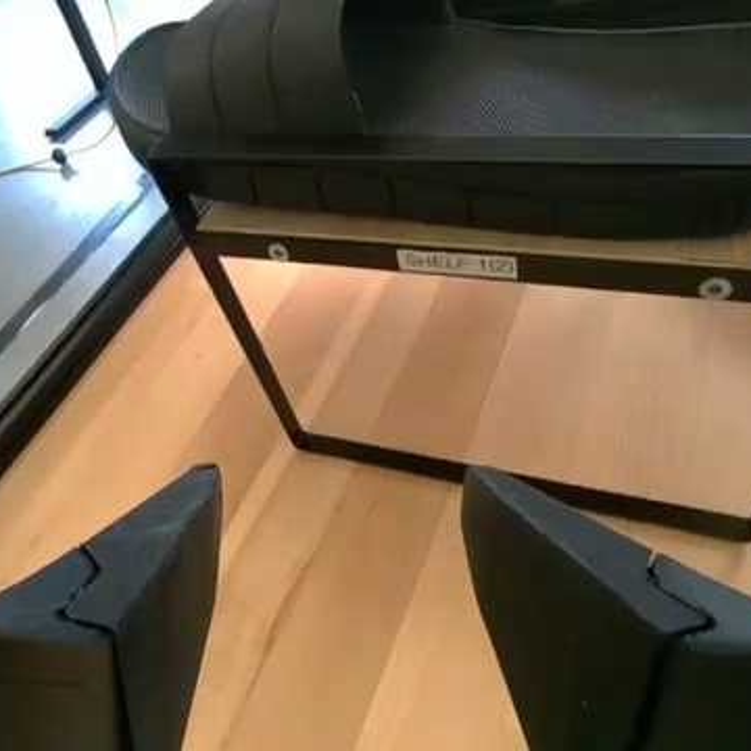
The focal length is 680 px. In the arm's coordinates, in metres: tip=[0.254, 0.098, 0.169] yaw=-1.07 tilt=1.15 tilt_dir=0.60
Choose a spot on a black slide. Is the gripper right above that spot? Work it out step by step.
Black slide: pixel (324, 71)
Where the gripper would land: below the picture
Offset right in the picture: about 0.005 m
Offset up in the picture: about 0.132 m
Picture right, in the arm's axes = (cos(yaw), sin(yaw)) = (cos(-1.07), sin(-1.07)) = (0.480, -0.877)
Picture up, in the arm's axes = (-sin(yaw), cos(yaw)) = (0.877, 0.480)
Move = offset right * picture right + offset up * picture up = 0.005 * (0.480, -0.877) + 0.132 * (0.877, 0.480) = (0.118, 0.059) m
New position = tip + move = (0.254, 0.098) + (0.118, 0.059) = (0.372, 0.157) m
Length of the move = sqrt(0.118^2 + 0.059^2) = 0.132 m
Lined up (within 0.02 m)? 0.132 >= 0.02, so no
